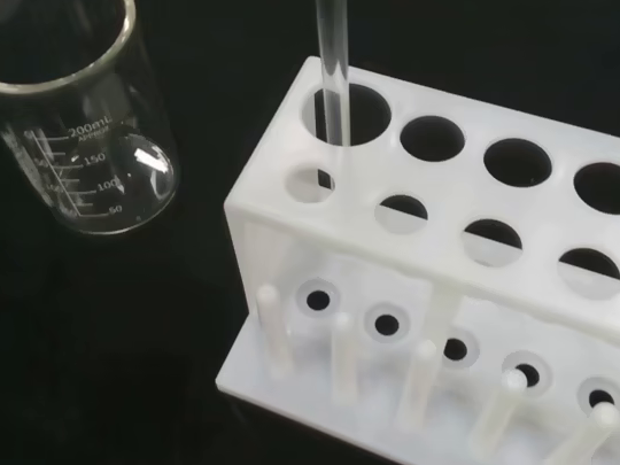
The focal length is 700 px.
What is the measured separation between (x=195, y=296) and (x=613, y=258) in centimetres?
17.0

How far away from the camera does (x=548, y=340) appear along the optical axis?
28.0cm

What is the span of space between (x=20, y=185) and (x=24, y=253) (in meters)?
0.039

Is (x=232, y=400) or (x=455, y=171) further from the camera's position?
(x=232, y=400)

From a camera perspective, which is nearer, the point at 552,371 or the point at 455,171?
the point at 455,171

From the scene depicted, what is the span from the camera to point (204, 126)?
1.157ft

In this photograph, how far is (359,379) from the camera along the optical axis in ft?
0.897

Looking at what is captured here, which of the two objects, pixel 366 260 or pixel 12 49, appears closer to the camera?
pixel 366 260

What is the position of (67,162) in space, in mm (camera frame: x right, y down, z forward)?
(-94, -27, 275)

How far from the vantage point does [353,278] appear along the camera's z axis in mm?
299

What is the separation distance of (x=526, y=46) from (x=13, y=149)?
258 mm

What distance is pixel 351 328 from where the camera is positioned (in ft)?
0.773

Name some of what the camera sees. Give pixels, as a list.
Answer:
- rod (331,47)
- rack (490,261)
- empty glass beaker (59,94)

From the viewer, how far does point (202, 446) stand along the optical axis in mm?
269

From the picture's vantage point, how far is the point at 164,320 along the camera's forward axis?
29.7 cm

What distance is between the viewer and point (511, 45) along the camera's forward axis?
1.224ft

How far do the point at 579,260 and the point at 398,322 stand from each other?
3.42 inches

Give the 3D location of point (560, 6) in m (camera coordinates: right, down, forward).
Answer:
(0.139, -0.125, 0.387)
